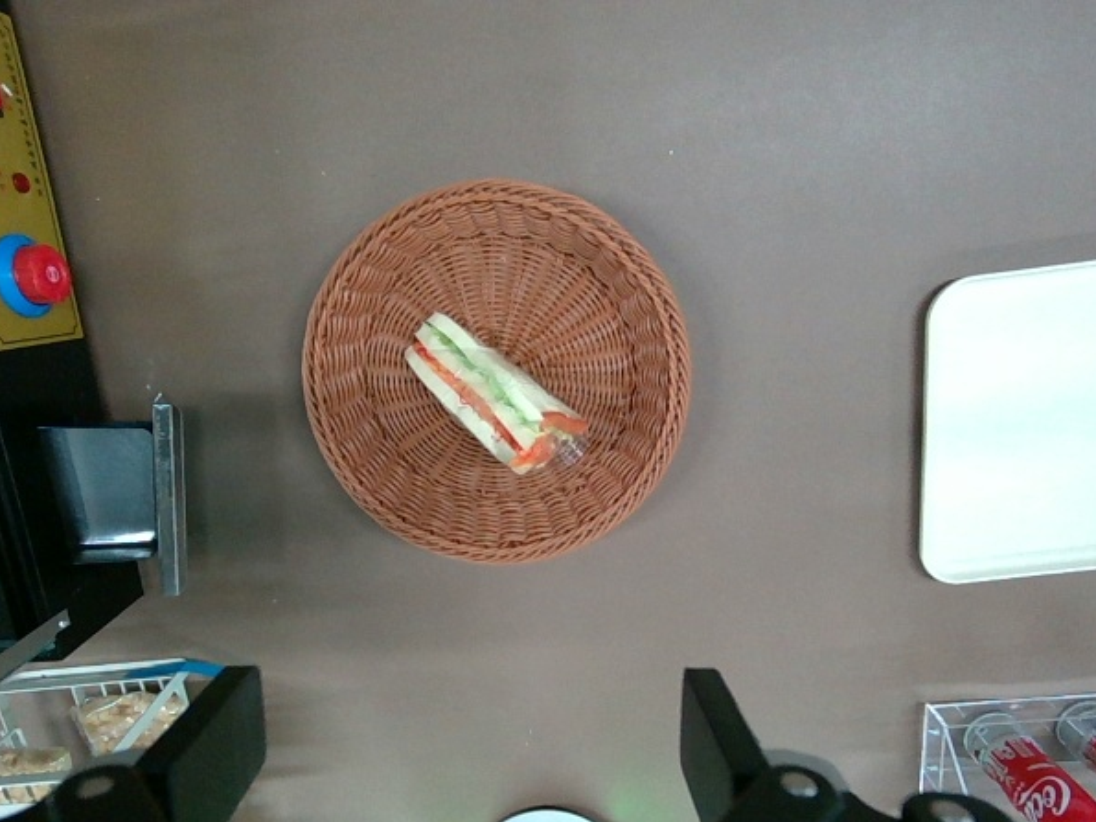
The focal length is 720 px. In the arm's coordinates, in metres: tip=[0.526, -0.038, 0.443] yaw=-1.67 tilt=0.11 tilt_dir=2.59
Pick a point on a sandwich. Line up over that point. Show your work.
Sandwich: pixel (495, 392)
Where the gripper would land: (533, 398)
Gap right in the image ≈ -0.026 m
Gap up in the image ≈ 0.002 m
Image right, in the arm's axes = (cos(yaw), sin(yaw)) = (cos(-1.67), sin(-1.67)) = (-0.099, -0.995)
Image up, in the arm's axes = (-sin(yaw), cos(yaw)) = (0.995, -0.099)
Move = gap right * image right + gap up * image up = -0.026 * (-0.099, -0.995) + 0.002 * (0.995, -0.099) = (0.005, 0.026) m
Target = tip + move = (0.526, -0.038) + (0.005, 0.026) = (0.531, -0.012) m
Length of the move = sqrt(0.005^2 + 0.026^2) = 0.026 m
Lined up to begin with (within 0.02 m)? 0.026 >= 0.02, so no
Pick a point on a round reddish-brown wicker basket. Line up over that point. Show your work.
Round reddish-brown wicker basket: pixel (379, 490)
Where the gripper would land: (533, 398)
Gap right in the image ≈ -0.128 m
Gap up in the image ≈ -0.089 m
Image right, in the arm's axes = (cos(yaw), sin(yaw)) = (cos(-1.67), sin(-1.67)) = (-0.099, -0.995)
Image up, in the arm's axes = (-sin(yaw), cos(yaw)) = (0.995, -0.099)
Move = gap right * image right + gap up * image up = -0.128 * (-0.099, -0.995) + (-0.089) * (0.995, -0.099) = (-0.076, 0.136) m
Target = tip + move = (0.526, -0.038) + (-0.076, 0.136) = (0.450, 0.098) m
Length of the move = sqrt((-0.076)^2 + 0.136^2) = 0.156 m
Lined up to begin with (within 0.02 m)? 0.156 >= 0.02, so no
